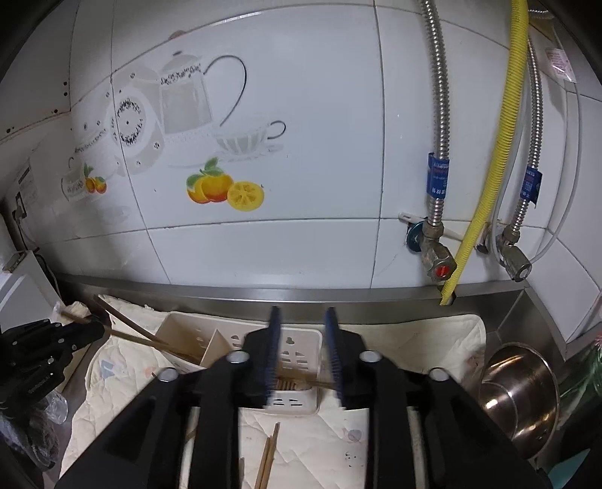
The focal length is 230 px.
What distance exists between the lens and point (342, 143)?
213mm

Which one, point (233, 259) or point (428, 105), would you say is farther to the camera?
point (233, 259)

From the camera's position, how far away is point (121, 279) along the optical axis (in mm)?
376

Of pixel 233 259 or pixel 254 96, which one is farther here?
pixel 233 259

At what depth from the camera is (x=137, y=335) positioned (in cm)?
36.9

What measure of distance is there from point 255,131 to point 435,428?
0.26 meters

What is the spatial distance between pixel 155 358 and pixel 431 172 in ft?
1.69

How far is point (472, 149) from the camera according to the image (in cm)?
18.8

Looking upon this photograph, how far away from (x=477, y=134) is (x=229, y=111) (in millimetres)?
275

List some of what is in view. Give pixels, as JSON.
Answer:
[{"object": "chopstick", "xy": [301, 378]}, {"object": "yellow hose", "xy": [496, 170]}, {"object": "steel pot", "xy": [521, 384]}]

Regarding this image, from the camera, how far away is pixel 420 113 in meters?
0.18

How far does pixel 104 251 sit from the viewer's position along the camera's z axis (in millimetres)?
338

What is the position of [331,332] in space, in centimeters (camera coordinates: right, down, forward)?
(1.4, 3.4, 9.8)

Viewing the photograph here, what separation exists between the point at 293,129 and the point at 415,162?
13.4 cm

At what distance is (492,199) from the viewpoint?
19.1cm

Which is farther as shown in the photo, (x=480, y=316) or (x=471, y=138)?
(x=480, y=316)

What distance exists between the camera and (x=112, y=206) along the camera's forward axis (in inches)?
10.90

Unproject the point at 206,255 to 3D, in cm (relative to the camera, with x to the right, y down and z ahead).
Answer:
(-13.6, 0.0, 31.5)
